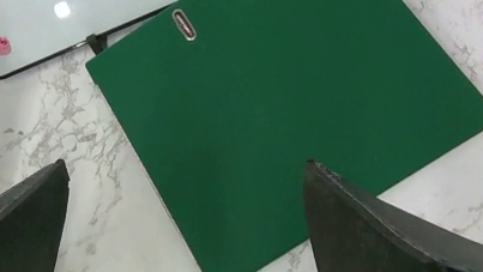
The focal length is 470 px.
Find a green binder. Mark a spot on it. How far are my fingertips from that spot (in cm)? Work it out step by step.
Where the fingertips would meet: pixel (183, 174), depth ≈ 14.9 cm
Green binder: pixel (294, 60), depth ≈ 47.6 cm
Ahead = object depth - fingertip depth = 47.6 - 14.9 = 32.7 cm
Right of the fingertips ≈ 10.8 cm
Down from the fingertips ≈ -7.0 cm
Distance = √(ahead² + right² + down²) = √(32.7² + 10.8² + (-7.0)²) = 35.1 cm
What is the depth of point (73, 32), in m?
0.608
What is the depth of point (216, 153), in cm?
47.5
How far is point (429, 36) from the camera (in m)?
0.455
